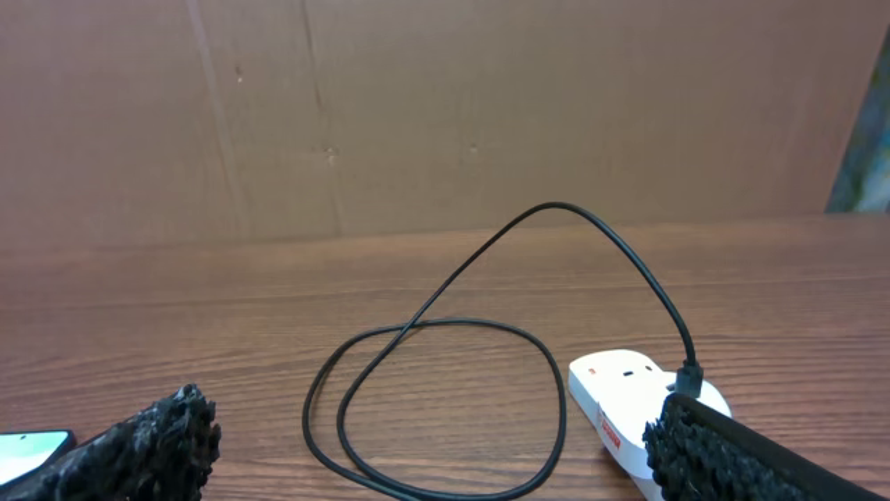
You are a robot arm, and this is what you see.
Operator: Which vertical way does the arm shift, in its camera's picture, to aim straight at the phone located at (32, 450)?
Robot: Down.
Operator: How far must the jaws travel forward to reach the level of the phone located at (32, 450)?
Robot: ~16 cm.
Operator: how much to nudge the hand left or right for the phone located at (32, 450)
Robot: 29 cm to the left.
